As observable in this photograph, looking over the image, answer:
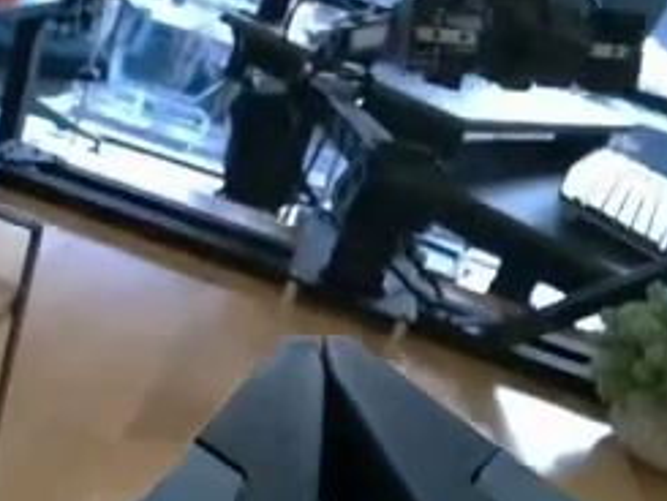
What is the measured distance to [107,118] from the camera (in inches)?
134.30

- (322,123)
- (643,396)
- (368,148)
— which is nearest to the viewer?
(643,396)

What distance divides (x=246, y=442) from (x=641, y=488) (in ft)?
2.417

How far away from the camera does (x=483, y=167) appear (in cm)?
128.0

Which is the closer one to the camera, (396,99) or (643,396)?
(643,396)

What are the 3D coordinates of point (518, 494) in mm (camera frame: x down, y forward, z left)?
(18, 68, -14)

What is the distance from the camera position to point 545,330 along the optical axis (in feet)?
2.827

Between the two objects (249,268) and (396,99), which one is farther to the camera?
(396,99)

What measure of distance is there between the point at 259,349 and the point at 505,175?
0.642 metres

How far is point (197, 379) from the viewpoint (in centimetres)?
65.6

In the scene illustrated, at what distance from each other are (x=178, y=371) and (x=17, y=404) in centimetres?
13.7

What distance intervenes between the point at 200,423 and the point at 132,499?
4.09 inches

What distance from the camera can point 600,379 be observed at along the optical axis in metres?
0.774

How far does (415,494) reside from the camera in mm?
68

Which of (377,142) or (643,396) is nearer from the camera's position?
(643,396)

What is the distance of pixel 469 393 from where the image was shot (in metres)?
0.794

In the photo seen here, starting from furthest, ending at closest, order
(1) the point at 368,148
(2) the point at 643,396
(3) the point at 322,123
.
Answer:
(3) the point at 322,123
(1) the point at 368,148
(2) the point at 643,396

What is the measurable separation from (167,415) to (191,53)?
2898 mm

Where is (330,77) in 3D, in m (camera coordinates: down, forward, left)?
(-0.203, 1.036, 0.006)

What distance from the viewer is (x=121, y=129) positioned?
134.34 inches

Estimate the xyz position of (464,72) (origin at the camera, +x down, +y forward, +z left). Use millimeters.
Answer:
(-137, 687, -98)

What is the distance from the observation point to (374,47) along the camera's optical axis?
3.284ft

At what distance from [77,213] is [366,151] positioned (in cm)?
29.5
